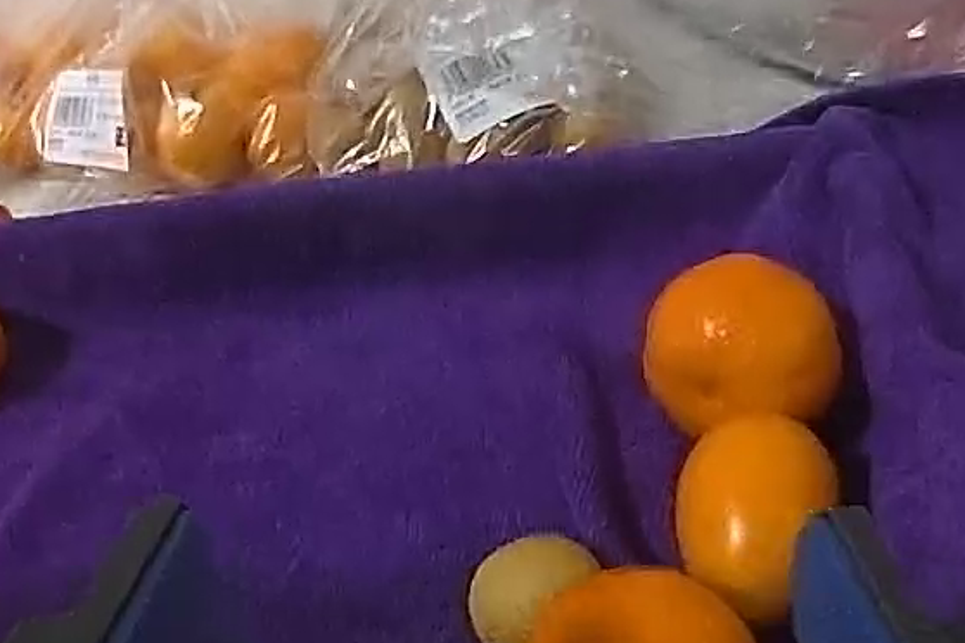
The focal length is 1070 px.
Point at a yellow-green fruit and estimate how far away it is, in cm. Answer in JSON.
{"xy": [505, 597], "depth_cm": 18.7}
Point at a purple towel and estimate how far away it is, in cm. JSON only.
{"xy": [381, 379], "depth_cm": 26.9}
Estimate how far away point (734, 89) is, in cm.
31.9
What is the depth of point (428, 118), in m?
0.336
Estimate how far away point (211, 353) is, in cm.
28.7
